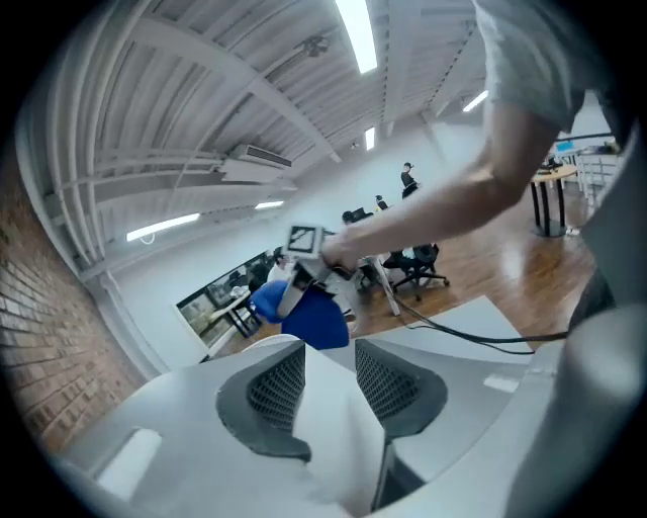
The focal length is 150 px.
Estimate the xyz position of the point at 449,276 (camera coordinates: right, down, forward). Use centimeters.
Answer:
(141.8, 18.2, 150.9)

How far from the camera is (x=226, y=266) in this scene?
145.62 inches

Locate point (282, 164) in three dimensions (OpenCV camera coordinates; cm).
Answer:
(-90.4, -193.5, 269.1)

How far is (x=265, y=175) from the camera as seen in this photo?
276.0 cm

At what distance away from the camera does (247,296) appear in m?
2.906

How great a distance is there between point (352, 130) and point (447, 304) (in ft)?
12.984

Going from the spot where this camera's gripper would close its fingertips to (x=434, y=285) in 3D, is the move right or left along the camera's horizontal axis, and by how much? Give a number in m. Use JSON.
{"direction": "right", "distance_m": 1.208}

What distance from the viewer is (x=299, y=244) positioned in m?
0.259

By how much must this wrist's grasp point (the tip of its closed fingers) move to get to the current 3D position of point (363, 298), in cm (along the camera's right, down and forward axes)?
(49.3, 48.0, 198.2)

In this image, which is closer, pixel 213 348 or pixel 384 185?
pixel 213 348

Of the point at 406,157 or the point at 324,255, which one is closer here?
the point at 324,255

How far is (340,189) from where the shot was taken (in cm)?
418.2

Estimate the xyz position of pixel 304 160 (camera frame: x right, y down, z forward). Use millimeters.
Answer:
(-596, -2611, 3515)

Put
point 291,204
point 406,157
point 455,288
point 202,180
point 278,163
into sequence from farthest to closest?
point 291,204 > point 406,157 > point 278,163 > point 202,180 > point 455,288

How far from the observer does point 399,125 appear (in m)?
3.167

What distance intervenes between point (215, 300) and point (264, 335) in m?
1.871

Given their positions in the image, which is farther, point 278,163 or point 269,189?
point 269,189

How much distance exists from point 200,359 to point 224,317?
4.003ft

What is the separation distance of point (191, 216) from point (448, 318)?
3.229m

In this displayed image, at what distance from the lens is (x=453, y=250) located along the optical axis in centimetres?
186.9

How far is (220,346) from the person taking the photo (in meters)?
2.822

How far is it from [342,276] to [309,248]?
78 mm

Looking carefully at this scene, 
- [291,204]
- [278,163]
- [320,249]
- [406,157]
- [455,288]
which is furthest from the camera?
[291,204]

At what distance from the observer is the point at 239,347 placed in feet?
8.068

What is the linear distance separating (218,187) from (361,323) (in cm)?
309.6

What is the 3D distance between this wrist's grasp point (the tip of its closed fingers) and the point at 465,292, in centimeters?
175.7

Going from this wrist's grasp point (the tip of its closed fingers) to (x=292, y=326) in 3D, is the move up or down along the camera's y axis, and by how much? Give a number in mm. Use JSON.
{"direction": "down", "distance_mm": 66}
